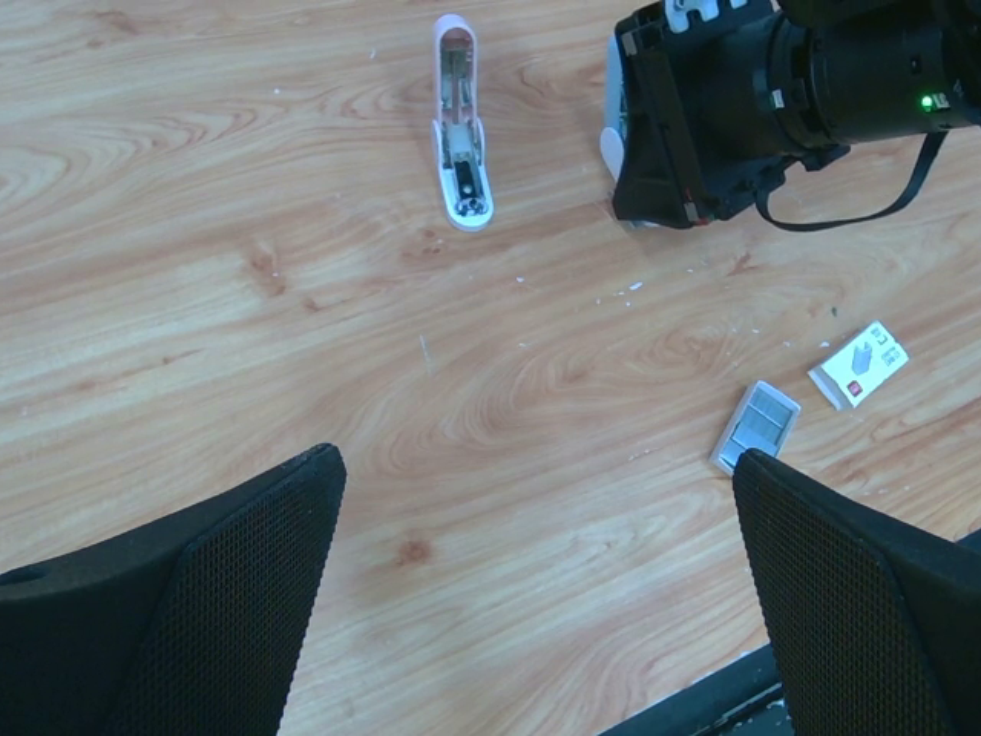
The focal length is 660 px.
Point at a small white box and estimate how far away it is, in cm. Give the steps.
Location: (872, 356)
Opposite edges: (843, 347), (877, 387)
Apparent size = √((877 − 843)² + (387 − 347)²) = 52 px
Physical size ≈ 3.1 cm
Distance from the camera = focal length × physical size / apparent size = 660 × 3.1 / 52 = 39.3 cm
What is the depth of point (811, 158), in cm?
28.6
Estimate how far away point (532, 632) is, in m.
0.328
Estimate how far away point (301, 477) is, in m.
0.124
